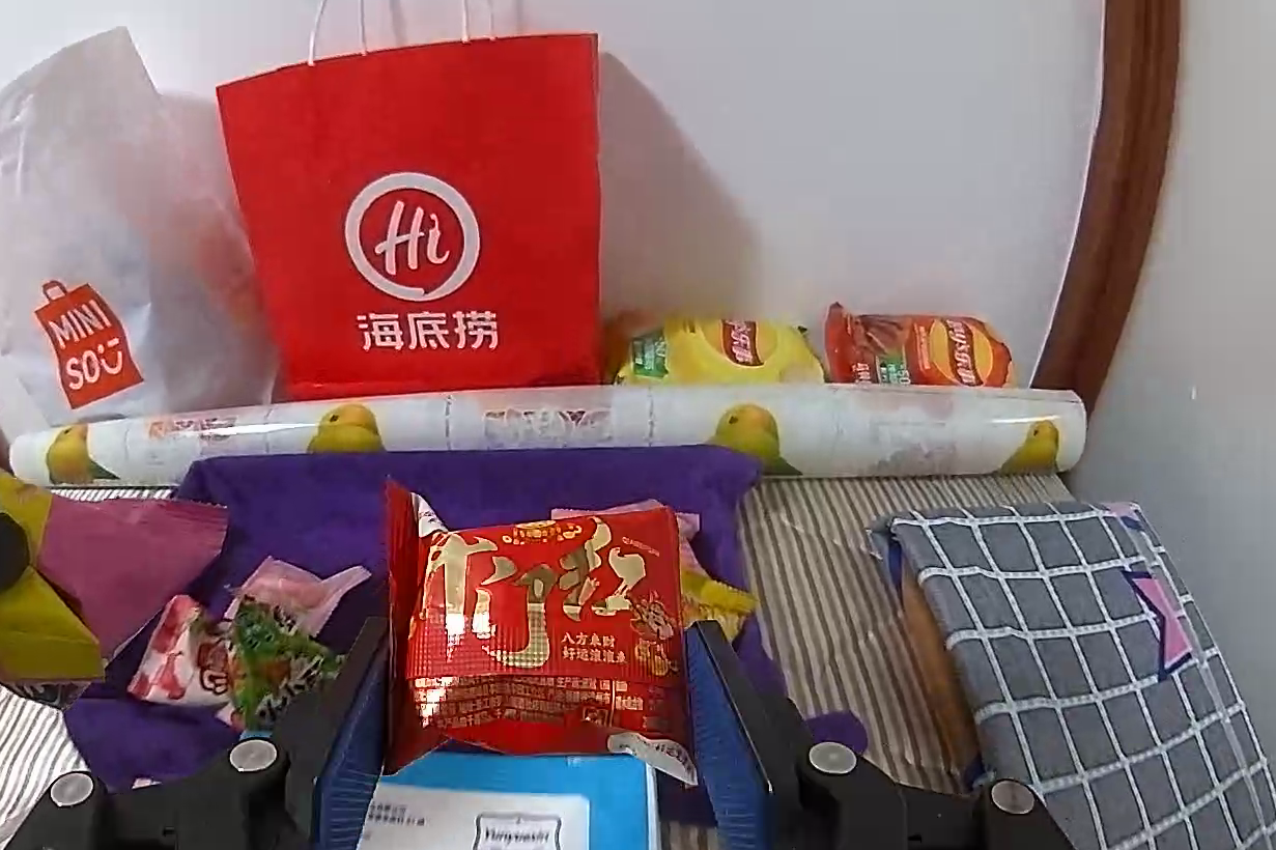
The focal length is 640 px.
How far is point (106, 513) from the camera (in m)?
0.149
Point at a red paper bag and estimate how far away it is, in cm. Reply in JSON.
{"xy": [418, 193], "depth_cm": 34.1}
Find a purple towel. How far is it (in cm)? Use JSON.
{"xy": [314, 510], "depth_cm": 38.2}
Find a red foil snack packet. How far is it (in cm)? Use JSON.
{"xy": [533, 636], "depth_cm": 10.2}
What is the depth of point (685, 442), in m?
0.377
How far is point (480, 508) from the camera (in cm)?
38.0
